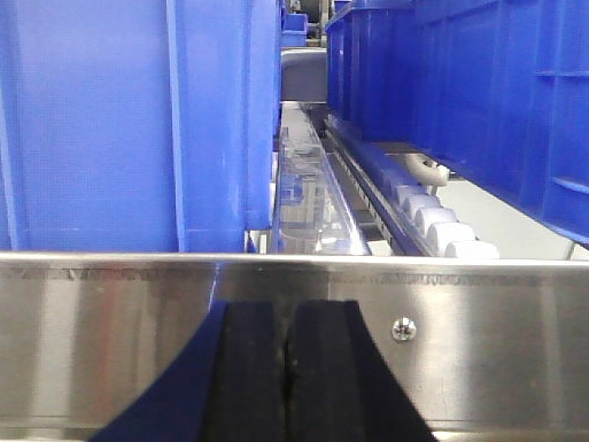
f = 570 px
Checking: how far is the spot at pixel (95, 288) from the spot at pixel (328, 385)? Answer in centimeters. Round it. Digits only. -> 17
Report the depth value at the spot at pixel (66, 32). Answer in centimeters. Round it. Digits only. -> 20
Which is nearer to the camera, would you say: the spot at pixel (260, 334) or the spot at pixel (78, 408)? -> spot at pixel (260, 334)
